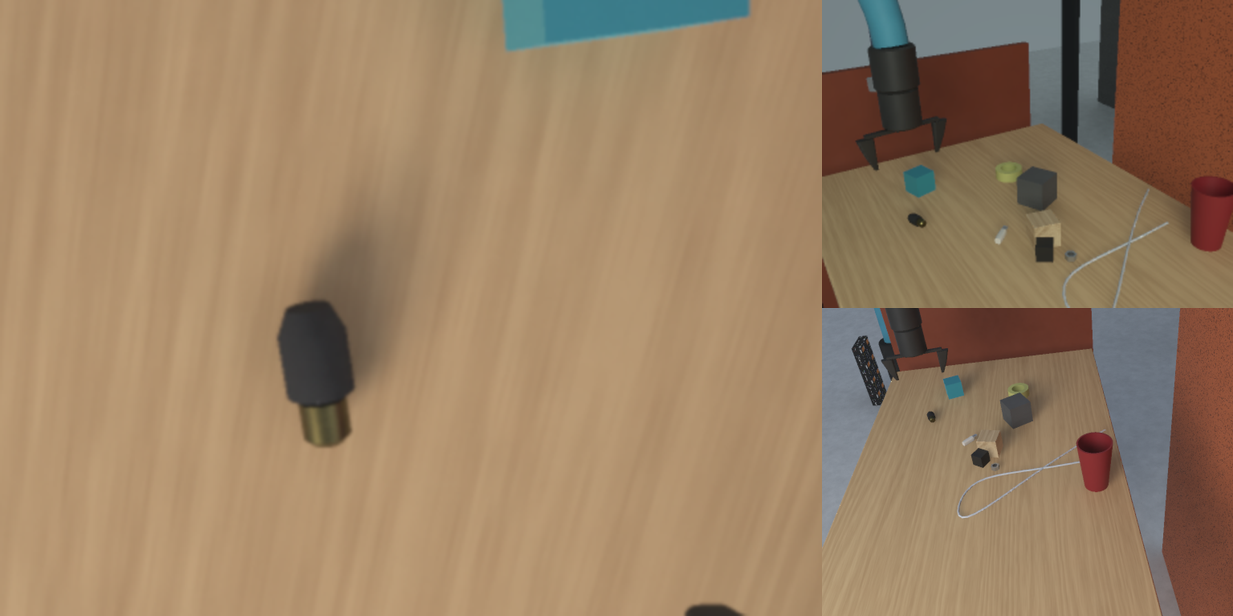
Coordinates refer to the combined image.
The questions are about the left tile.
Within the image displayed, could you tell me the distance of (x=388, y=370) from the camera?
0.23 meters

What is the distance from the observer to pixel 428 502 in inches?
9.37

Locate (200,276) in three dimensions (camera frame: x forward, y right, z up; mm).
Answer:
(216, -56, 9)

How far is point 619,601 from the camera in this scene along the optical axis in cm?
25.1

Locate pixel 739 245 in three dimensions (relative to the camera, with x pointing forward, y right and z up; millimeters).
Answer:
(226, 84, 17)

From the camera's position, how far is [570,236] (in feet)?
0.73

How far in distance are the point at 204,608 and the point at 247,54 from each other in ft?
0.52

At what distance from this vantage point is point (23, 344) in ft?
0.71

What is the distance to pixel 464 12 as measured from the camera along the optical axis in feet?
0.67

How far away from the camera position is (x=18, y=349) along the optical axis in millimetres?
216

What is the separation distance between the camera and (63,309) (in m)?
0.21
